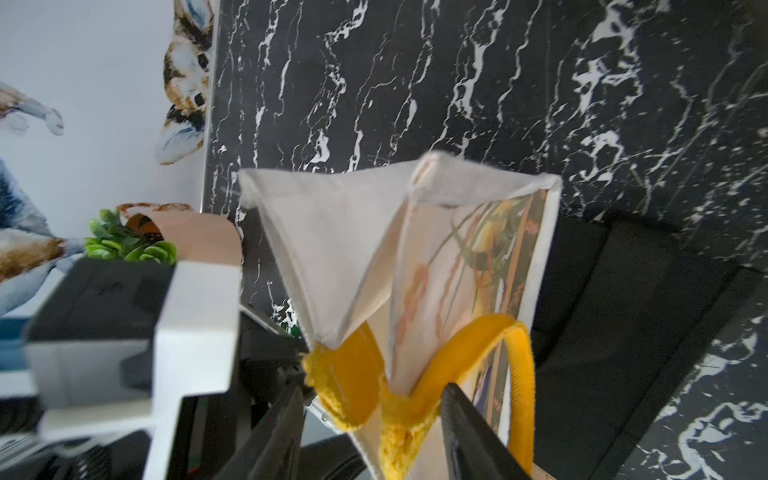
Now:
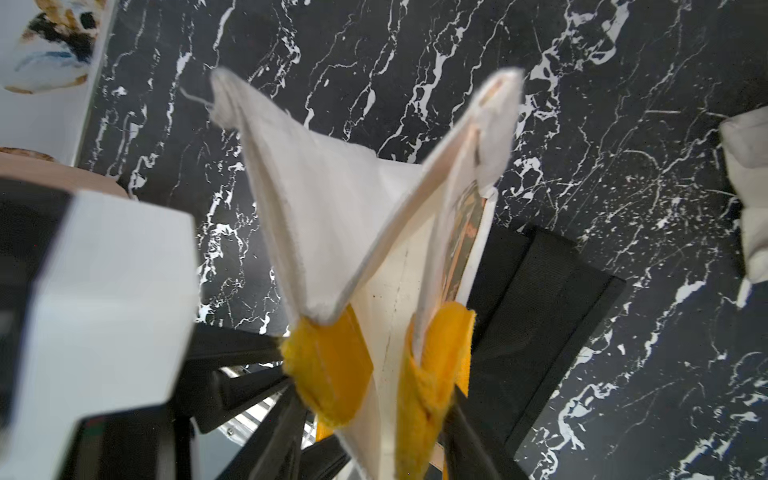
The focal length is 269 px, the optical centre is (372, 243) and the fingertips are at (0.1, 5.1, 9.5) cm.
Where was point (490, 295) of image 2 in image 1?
[566, 293]
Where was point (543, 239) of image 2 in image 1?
[624, 229]
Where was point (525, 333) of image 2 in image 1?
[609, 339]
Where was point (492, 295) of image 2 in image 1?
[568, 293]
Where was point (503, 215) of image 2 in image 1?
[573, 203]
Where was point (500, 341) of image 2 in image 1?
[577, 347]
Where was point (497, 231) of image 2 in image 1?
[566, 223]
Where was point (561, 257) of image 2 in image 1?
[649, 249]
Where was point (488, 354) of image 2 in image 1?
[563, 362]
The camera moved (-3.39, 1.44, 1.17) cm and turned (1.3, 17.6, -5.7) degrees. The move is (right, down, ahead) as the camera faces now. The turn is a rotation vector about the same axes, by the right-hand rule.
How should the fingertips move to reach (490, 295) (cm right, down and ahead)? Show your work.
Match in image 1: (566, 293)
Lens distortion: small
With the camera's turn undone = (566, 293) rotated by (-1.3, -17.6, 5.7) degrees = (456, 304)
Shift in x = 456 - 490 = -34 px
Pixels from centre = 456 - 372 = 84 px
Depth = (focal length * move right - pixels from centre * move ahead) / shift = (269 * (-3.39) - 84 * 1.17) / (-34) = (-911.91 - 98.28) / (-34) = -1010.19 / (-34) = 29.7 cm
Right of the camera ~ 13.0 cm
Down from the camera ~ 5.3 cm
Offset = (right, down, depth) - fingertips = (13.0, 5.3, 29.7) - (0.1, 5.1, 9.5) = (12.9, 0.2, 20.2) cm
Between the fingers? no
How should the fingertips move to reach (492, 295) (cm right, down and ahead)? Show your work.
Match in image 1: (568, 293)
Lens distortion: small
With the camera's turn undone = (568, 293) rotated by (-1.3, -17.6, 5.7) degrees = (458, 304)
Shift in x = 458 - 492 = -34 px
Pixels from centre = 458 - 372 = 86 px
Depth = (focal length * move right - pixels from centre * move ahead) / shift = (269 * (-3.39) - 86 * 1.17) / (-34) = (-911.91 - 100.62) / (-34) = -1012.53 / (-34) = 29.8 cm
Right of the camera ~ 13.3 cm
Down from the camera ~ 5.3 cm
Offset = (right, down, depth) - fingertips = (13.3, 5.3, 29.8) - (0.1, 5.1, 9.5) = (13.2, 0.2, 20.3) cm
Between the fingers? no
